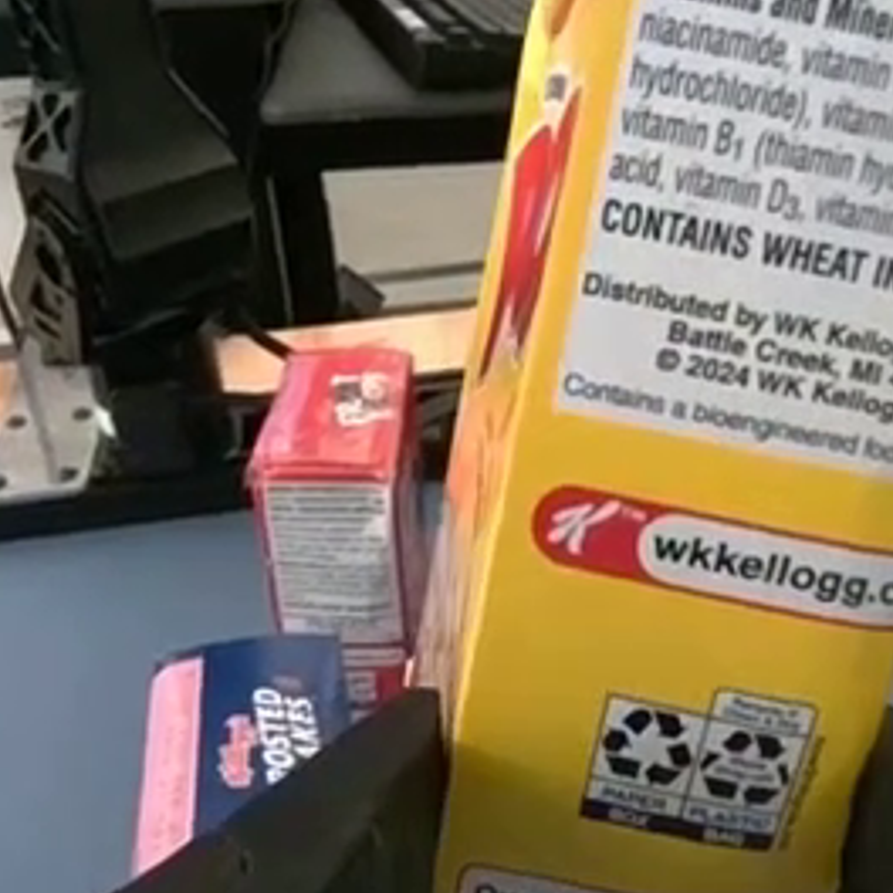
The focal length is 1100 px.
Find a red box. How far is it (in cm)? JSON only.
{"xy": [339, 505], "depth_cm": 30.6}
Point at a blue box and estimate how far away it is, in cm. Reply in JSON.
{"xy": [238, 742], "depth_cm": 21.6}
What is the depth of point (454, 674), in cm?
9.8
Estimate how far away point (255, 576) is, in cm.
45.6
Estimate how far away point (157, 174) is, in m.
0.402
